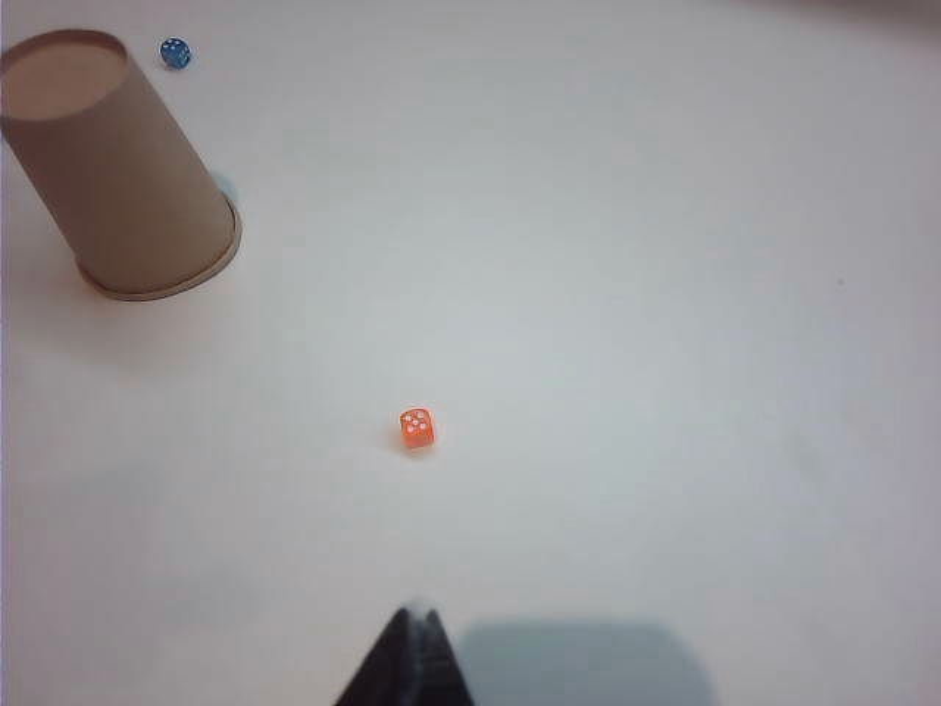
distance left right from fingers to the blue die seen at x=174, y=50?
Around 17.2 cm to the left.
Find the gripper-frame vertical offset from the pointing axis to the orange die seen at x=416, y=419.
It's 8.0 cm down.
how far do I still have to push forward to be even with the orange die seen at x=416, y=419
14.9 cm in the pointing direction.
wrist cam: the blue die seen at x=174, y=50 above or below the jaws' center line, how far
Looks like 2.8 cm up.
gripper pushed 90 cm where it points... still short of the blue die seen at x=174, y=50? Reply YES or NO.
NO
